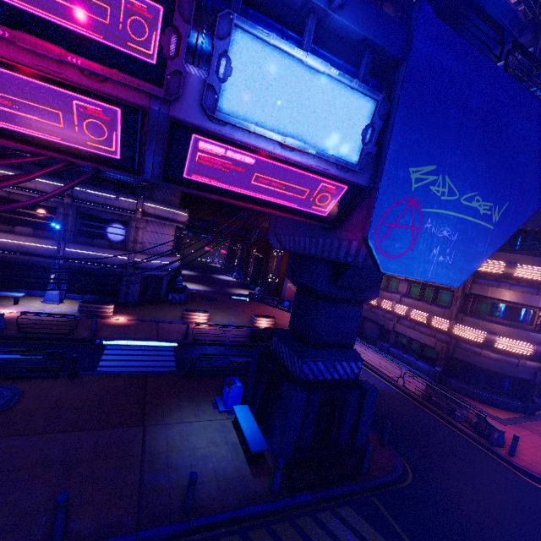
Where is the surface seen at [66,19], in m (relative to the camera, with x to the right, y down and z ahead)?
(-2.90, -3.57, 3.84)

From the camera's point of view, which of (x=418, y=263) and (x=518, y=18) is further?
(x=518, y=18)

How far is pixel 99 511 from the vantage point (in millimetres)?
6898

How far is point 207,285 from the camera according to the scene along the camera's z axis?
133ft

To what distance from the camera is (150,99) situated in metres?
4.63

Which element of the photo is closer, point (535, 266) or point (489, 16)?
point (489, 16)

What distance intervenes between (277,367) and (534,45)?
1733cm

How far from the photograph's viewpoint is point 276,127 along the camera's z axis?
17.4 ft

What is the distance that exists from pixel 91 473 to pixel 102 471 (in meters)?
0.27

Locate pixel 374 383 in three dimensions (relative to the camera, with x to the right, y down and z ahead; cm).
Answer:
(700, 763, 1828)

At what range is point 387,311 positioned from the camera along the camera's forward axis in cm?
2516

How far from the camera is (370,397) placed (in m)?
10.8

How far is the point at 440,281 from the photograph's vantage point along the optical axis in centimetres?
784

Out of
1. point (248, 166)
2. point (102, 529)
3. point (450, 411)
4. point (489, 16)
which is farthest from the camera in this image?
point (450, 411)

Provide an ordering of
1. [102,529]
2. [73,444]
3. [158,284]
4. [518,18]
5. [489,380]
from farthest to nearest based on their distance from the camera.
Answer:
[158,284]
[489,380]
[518,18]
[73,444]
[102,529]

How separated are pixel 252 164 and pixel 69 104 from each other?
3293 mm

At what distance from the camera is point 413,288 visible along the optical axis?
23797 millimetres

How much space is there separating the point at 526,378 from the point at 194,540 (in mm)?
21186

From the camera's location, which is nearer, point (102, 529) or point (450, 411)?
point (102, 529)

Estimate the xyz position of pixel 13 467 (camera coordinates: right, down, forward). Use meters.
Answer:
(-7.21, 5.53, 7.58)

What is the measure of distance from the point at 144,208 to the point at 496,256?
26.2 m

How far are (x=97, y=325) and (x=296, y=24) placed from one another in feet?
64.5

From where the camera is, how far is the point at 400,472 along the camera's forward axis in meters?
10.3
